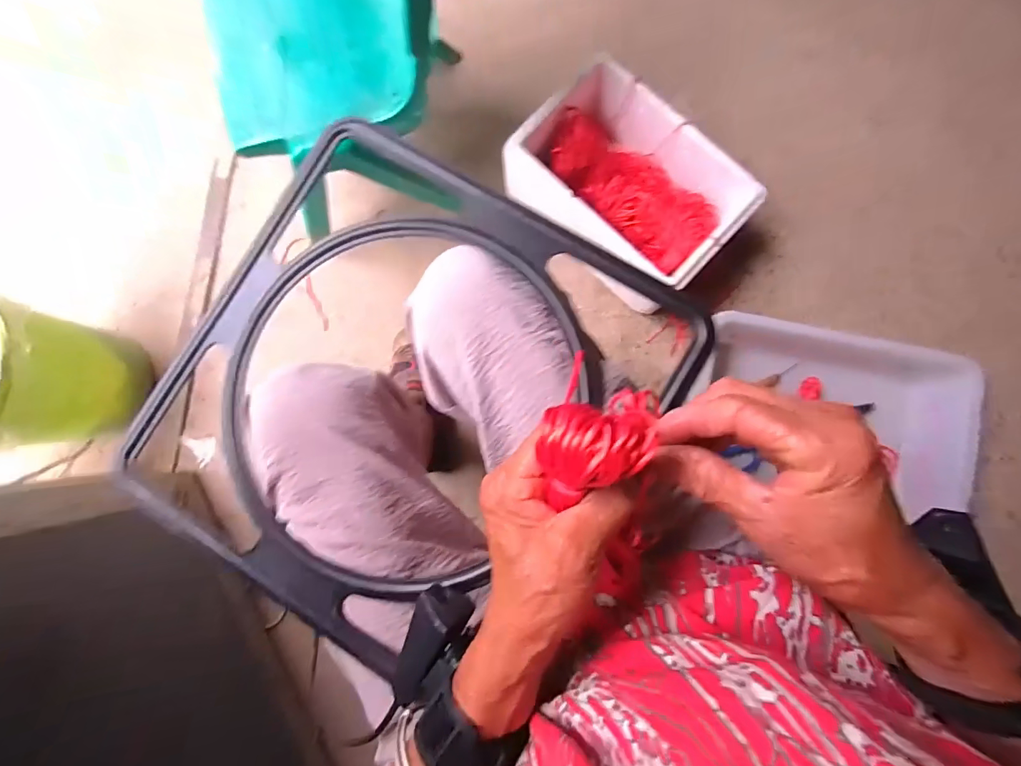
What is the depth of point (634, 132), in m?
0.66
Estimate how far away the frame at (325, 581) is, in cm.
33.0
